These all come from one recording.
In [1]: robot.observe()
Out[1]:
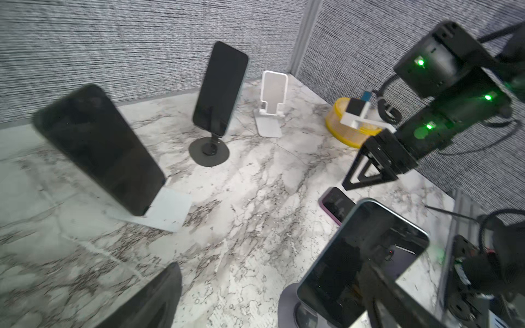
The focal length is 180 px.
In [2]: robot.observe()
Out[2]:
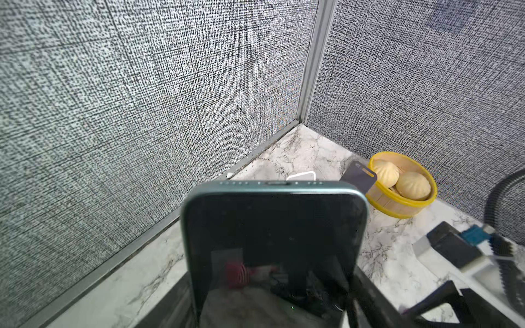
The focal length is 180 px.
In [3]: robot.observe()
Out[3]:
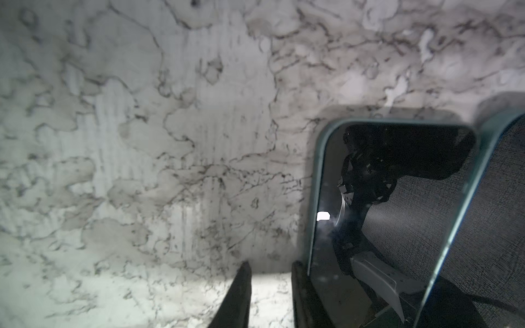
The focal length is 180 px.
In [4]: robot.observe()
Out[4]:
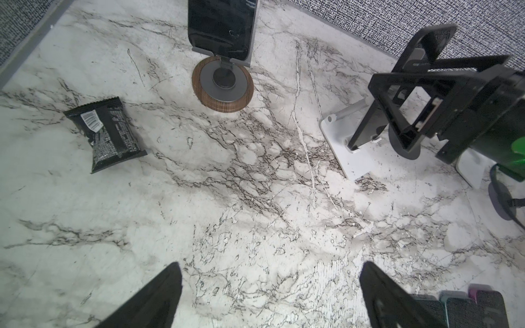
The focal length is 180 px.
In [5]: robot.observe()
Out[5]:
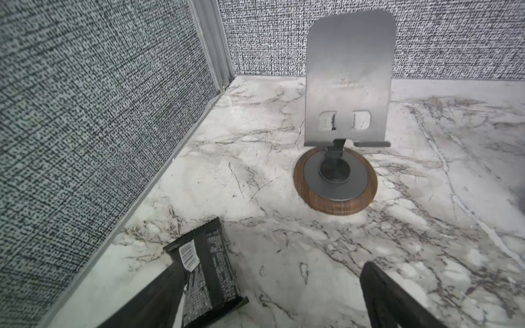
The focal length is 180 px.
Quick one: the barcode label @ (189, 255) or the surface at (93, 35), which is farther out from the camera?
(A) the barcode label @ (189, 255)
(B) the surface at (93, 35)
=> B
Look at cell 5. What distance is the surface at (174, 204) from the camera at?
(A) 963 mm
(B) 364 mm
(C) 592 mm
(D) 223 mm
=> D
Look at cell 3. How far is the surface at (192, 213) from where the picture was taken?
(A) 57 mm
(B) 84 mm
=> B
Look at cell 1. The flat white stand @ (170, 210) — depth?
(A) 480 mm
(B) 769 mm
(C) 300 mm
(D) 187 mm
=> C
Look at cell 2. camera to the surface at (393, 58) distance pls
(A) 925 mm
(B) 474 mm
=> B
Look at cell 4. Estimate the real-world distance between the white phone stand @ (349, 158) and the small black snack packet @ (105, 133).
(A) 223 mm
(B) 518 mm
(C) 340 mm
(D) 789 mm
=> C
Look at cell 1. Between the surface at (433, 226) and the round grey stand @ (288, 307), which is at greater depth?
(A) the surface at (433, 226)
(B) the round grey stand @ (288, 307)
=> A
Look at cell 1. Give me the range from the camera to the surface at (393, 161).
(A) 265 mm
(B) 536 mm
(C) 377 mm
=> A
